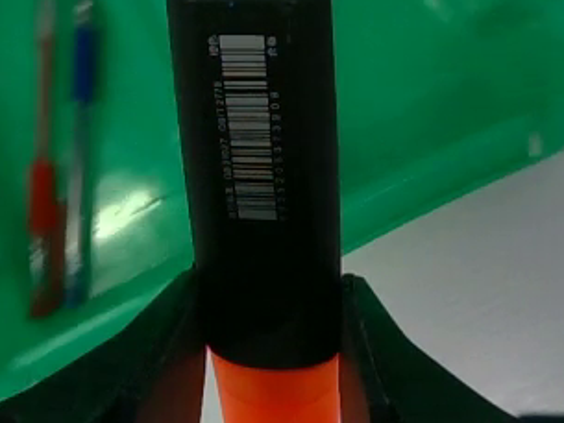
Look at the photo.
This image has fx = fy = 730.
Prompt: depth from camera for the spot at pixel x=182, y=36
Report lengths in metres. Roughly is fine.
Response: 0.11 metres.

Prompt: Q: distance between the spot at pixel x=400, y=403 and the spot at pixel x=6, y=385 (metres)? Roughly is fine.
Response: 0.22 metres.

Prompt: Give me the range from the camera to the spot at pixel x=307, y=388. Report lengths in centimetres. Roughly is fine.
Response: 14 centimetres.

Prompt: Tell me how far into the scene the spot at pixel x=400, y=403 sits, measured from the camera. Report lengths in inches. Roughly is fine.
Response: 3 inches.

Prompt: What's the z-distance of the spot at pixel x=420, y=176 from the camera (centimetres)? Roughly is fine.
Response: 26 centimetres.

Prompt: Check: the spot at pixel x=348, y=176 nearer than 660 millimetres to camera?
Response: Yes.

